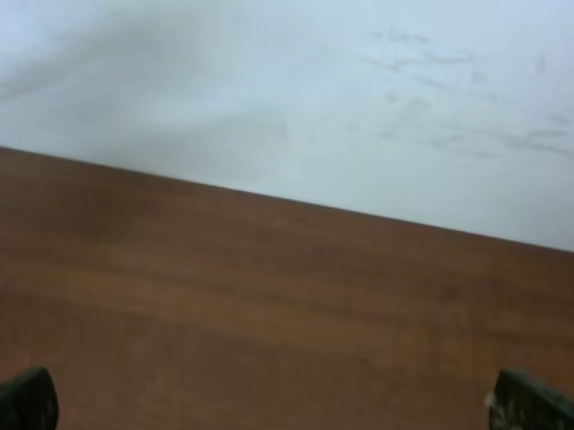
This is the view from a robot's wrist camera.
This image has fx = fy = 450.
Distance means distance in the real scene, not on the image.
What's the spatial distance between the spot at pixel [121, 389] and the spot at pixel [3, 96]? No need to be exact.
~0.29m
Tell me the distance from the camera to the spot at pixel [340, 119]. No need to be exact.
~0.37m
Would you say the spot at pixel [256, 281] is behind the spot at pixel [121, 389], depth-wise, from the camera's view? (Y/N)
Y
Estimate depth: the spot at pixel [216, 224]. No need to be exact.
~0.45m
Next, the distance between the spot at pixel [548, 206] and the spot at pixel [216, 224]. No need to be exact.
~0.31m
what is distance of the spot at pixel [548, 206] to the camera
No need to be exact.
~0.41m
